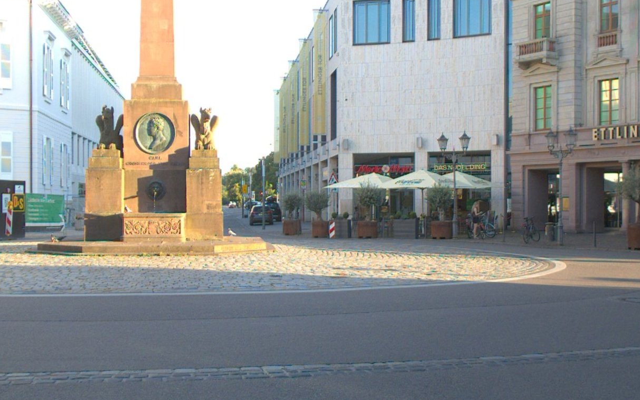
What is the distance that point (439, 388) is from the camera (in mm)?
7120

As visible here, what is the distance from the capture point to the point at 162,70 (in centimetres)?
2333

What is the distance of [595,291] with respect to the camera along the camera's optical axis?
14.9 meters

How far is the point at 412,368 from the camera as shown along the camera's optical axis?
8.01m

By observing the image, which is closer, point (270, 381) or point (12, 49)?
point (270, 381)

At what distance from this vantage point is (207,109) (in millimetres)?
23540

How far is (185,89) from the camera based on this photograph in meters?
23.8

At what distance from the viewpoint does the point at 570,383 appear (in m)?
7.33

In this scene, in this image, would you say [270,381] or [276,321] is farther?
[276,321]

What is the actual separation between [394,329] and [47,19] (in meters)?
45.5

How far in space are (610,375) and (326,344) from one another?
2896mm

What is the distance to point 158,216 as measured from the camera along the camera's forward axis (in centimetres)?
2188

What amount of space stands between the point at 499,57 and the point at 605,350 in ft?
128

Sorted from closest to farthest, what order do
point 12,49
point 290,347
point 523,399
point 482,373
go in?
point 523,399 < point 482,373 < point 290,347 < point 12,49

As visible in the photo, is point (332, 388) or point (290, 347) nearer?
point (332, 388)

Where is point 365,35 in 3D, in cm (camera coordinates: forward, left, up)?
(5018, -268, 922)

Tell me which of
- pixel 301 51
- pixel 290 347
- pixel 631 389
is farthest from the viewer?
pixel 301 51

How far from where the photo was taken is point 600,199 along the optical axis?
42.8 m

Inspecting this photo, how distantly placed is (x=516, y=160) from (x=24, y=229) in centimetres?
2508

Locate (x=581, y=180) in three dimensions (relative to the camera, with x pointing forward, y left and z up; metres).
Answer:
(42.44, -12.87, 0.92)

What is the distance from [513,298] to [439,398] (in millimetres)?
7036

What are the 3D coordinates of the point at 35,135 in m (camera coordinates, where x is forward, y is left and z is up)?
(48.03, 16.17, 3.48)

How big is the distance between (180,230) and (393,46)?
2988cm
